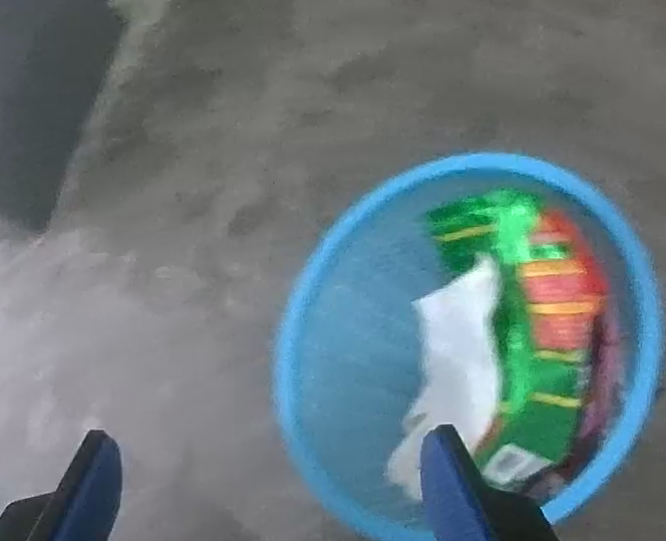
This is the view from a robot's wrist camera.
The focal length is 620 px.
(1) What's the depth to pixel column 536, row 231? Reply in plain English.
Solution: Approximately 40.6 cm.
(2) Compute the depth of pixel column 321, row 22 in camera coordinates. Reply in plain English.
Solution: About 91.0 cm.
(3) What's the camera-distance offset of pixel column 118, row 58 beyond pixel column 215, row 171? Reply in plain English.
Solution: That's about 31.9 cm.
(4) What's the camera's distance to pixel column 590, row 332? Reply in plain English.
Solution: Somewhere near 36.5 cm.
